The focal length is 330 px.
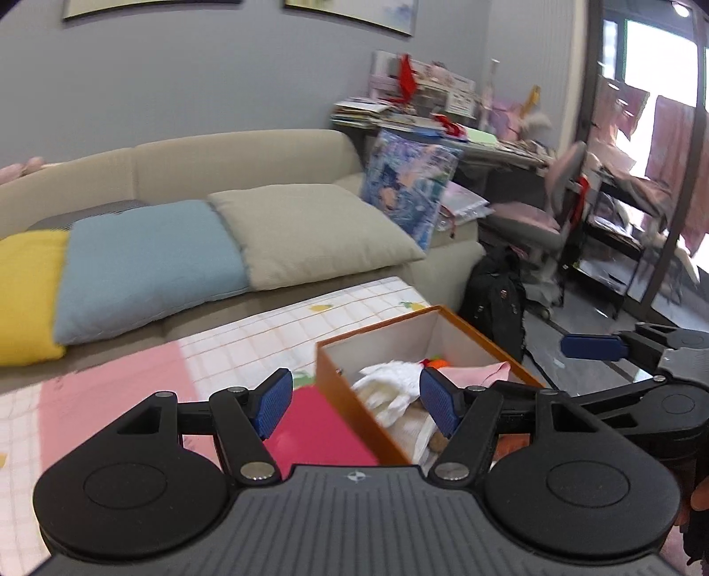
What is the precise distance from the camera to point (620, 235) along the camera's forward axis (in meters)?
1.38

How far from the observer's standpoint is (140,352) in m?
0.47

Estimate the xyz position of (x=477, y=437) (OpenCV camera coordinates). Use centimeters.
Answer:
(3.0, 3.4, 7.2)

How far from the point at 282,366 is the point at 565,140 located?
6.853 feet

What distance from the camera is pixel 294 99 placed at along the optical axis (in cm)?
131.0

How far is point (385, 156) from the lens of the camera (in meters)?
0.98

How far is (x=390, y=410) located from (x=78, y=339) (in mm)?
535

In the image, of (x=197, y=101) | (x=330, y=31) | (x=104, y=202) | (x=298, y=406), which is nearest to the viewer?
(x=298, y=406)

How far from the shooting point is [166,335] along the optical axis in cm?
55.6

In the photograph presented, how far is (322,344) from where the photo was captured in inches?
15.31

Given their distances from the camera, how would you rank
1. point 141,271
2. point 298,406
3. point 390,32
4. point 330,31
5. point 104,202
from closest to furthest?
point 298,406, point 141,271, point 104,202, point 330,31, point 390,32

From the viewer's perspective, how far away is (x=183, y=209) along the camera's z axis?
0.70 m

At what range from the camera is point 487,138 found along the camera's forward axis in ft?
4.46

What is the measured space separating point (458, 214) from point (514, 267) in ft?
1.05

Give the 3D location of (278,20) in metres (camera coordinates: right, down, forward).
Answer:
(-0.341, -1.212, 1.046)

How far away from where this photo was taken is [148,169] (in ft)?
3.09

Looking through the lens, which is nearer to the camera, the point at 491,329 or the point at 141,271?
the point at 141,271

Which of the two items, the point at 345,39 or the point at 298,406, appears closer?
the point at 298,406

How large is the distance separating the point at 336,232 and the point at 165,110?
0.97 metres

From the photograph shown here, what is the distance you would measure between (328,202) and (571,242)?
1251 millimetres

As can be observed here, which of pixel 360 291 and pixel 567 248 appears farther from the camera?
pixel 567 248

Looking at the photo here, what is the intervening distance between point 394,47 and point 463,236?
1.21 m

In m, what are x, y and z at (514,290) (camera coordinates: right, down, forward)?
(0.523, -0.021, 1.010)
